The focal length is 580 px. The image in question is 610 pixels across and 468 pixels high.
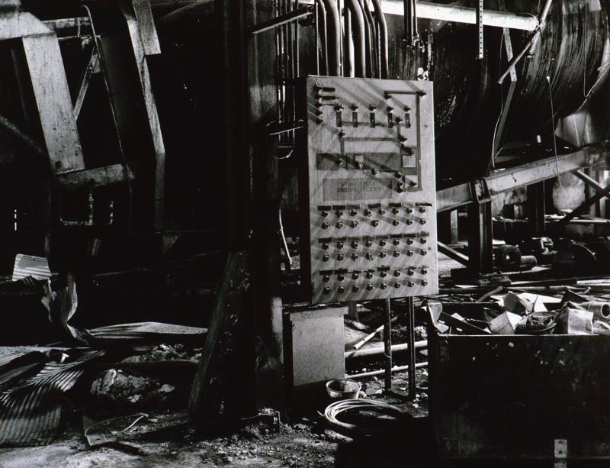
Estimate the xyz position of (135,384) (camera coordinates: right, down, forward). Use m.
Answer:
(-1.18, 1.04, 4.02)

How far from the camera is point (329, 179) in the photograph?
332cm

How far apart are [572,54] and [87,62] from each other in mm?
5358

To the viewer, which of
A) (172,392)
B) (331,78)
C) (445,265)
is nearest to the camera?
(331,78)

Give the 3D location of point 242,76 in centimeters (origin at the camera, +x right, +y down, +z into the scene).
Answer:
(-38, -95, 351)

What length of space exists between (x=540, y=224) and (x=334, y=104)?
7.91 metres

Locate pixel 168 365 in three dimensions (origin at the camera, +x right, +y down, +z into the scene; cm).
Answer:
(-98, 95, 417)

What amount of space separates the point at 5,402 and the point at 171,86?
2.89m

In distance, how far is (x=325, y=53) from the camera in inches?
138

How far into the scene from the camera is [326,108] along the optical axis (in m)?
3.28

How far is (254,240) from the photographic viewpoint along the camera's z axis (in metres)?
3.48

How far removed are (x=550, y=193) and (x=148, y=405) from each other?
11.5 metres

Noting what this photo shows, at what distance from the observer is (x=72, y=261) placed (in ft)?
17.9

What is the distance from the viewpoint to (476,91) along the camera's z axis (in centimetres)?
636

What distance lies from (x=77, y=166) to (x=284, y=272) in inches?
83.2

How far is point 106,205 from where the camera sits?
526 cm

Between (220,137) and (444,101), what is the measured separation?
2.56 m

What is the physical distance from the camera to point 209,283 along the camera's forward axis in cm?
576

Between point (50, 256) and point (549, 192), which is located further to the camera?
point (549, 192)

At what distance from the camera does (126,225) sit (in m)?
5.41

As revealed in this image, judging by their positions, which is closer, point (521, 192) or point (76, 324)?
point (76, 324)

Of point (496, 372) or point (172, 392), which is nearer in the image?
point (496, 372)

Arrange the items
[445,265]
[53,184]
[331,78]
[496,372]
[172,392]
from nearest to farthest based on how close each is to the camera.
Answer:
[496,372] → [331,78] → [172,392] → [53,184] → [445,265]
